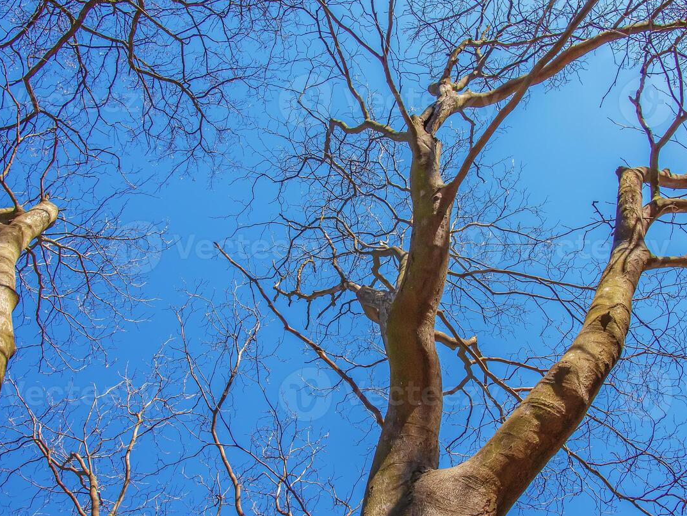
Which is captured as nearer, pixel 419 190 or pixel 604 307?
pixel 604 307

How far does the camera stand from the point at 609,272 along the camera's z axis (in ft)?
8.23

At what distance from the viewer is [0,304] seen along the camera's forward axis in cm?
281

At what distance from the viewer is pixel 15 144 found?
3863 millimetres

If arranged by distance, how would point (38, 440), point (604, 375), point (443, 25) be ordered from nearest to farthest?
point (604, 375), point (443, 25), point (38, 440)

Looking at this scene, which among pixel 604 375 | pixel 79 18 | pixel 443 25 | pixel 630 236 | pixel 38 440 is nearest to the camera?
pixel 604 375

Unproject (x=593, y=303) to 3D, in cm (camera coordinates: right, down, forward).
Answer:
(110, 20, 238)

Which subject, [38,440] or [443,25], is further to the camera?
[38,440]

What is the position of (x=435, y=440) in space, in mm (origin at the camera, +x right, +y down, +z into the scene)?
(390, 768, 2290)

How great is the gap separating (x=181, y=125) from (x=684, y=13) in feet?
10.5

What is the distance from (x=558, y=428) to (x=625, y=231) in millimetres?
1210

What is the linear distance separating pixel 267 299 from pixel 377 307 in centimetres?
70

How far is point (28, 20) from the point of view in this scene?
3.33m

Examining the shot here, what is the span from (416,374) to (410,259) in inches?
20.8

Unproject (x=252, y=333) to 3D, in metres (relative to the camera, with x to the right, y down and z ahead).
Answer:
(-0.72, 0.60, 4.34)

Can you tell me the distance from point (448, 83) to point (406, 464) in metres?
2.99

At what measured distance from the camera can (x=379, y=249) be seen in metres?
4.46

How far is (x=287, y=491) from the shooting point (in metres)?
4.31

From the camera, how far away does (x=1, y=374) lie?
8.41 ft

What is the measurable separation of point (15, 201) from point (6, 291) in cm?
107

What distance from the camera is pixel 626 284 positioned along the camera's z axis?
2.40 metres

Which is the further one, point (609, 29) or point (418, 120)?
point (418, 120)

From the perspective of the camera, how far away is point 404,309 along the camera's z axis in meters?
2.50
